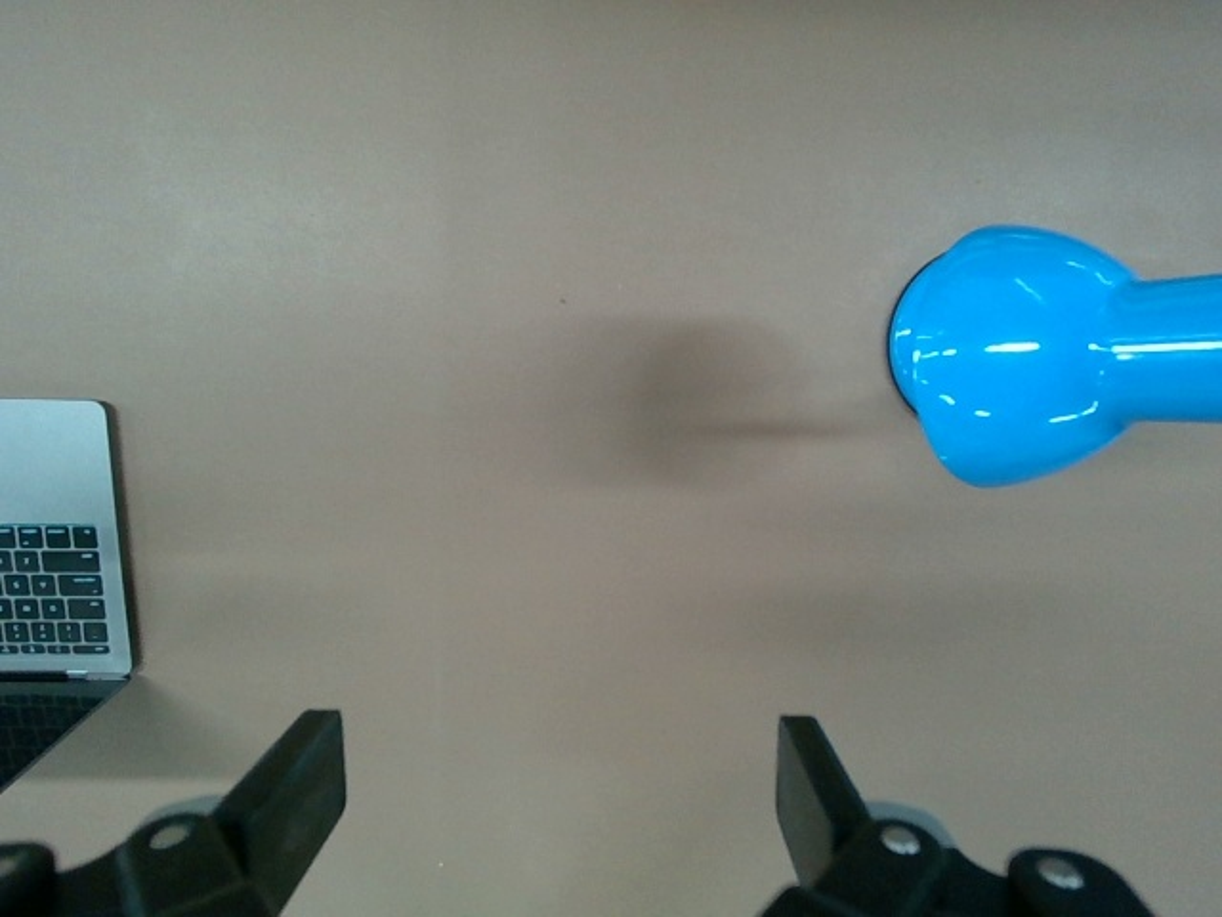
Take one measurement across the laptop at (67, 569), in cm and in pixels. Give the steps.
True size: about 23.0 cm
Edge pixels: (67, 402), (67, 732)
Size in pixels = 732 - 402 = 330 px
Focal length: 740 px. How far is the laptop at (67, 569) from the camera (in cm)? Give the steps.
Depth = focal length * true size / size in pixels = 740 * 23.0 / 330 = 51.6 cm
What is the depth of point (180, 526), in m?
0.549
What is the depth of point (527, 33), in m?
0.501
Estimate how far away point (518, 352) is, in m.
0.537
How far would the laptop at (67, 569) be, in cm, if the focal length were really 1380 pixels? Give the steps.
Depth = focal length * true size / size in pixels = 1380 * 23.0 / 330 = 96.2 cm
